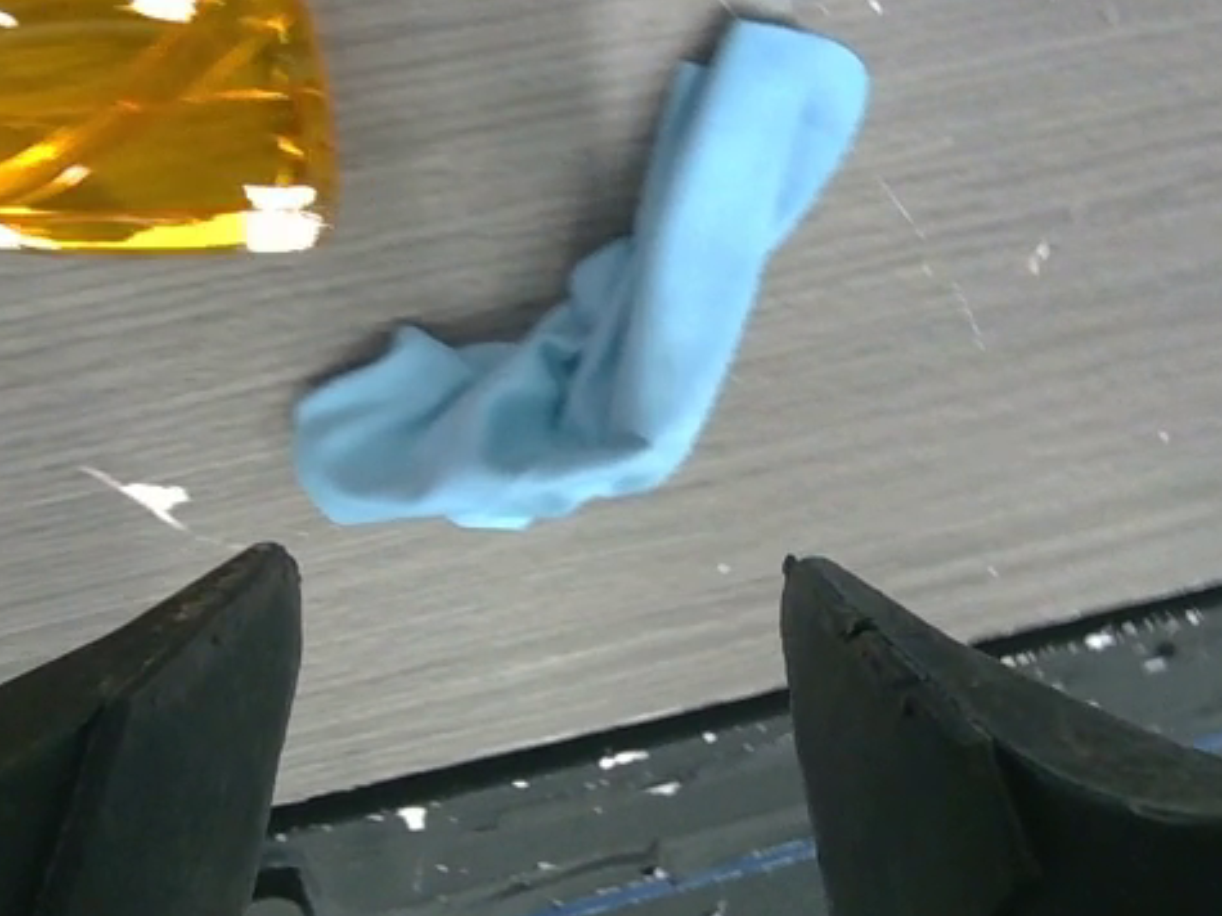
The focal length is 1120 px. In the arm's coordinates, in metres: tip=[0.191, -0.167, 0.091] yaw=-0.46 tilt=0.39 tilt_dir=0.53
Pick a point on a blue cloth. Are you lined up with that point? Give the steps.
Blue cloth: at (484, 436)
Spot straight below the gripper: (451, 315)
Offset right in the picture ≈ 0.001 m
Offset up in the picture ≈ -0.012 m
Picture right, in the arm's axes = (cos(yaw), sin(yaw)) = (cos(-0.46), sin(-0.46)) = (0.896, -0.444)
Picture up, in the arm's axes = (-sin(yaw), cos(yaw)) = (0.444, 0.896)
Move = offset right × picture right + offset up × picture up = 0.001 × (0.896, -0.444) + (-0.012) × (0.444, 0.896) = (-0.004, -0.011) m
Target = tip + move = (0.191, -0.167) + (-0.004, -0.011) = (0.187, -0.178) m
Length of the move = √((-0.004)² + (-0.011)²) = 0.012 m
Lined up (within 0.02 m)? 0.012 < 0.02, so yes
